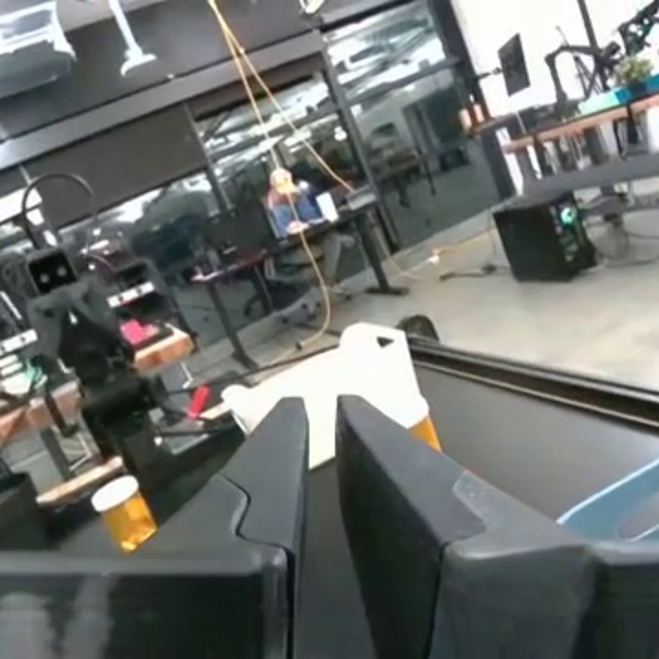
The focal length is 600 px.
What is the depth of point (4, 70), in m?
3.481
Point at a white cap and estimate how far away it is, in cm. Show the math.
Position in the image: (116, 493)
Edges: (94, 505), (136, 481)
Size in pixels = sqrt((136 - 94)**2 + (505 - 481)**2) = 48 px
Physical size ~ 4.6 cm
Distance = focal length * physical size / size in pixels = 600 * 4.6 / 48 = 57.5 cm
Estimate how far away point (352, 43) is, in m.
5.092
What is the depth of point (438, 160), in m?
5.362
